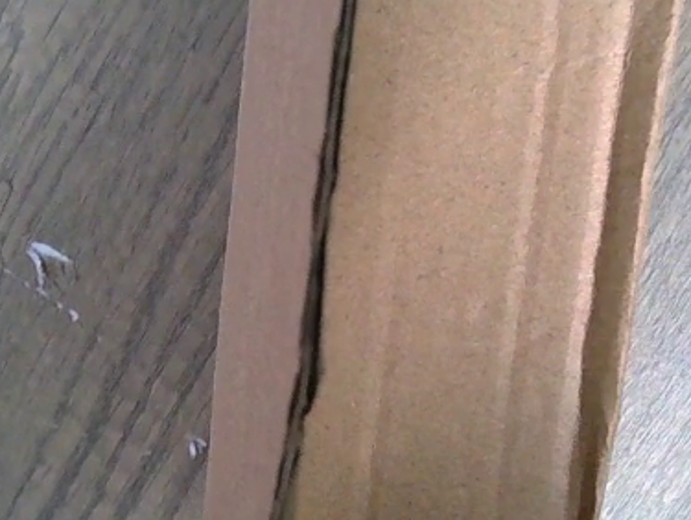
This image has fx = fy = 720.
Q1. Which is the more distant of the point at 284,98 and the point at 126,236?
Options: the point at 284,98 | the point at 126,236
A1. the point at 126,236

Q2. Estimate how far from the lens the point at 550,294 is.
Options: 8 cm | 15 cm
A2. 8 cm

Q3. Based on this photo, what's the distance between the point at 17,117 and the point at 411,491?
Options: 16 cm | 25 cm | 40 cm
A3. 16 cm

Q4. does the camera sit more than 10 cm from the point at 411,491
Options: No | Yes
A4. No

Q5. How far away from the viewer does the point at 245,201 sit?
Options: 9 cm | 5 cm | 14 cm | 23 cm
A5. 9 cm

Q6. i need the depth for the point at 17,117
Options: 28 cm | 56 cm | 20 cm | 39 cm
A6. 20 cm

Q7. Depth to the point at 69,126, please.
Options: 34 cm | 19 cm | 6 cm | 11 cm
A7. 19 cm

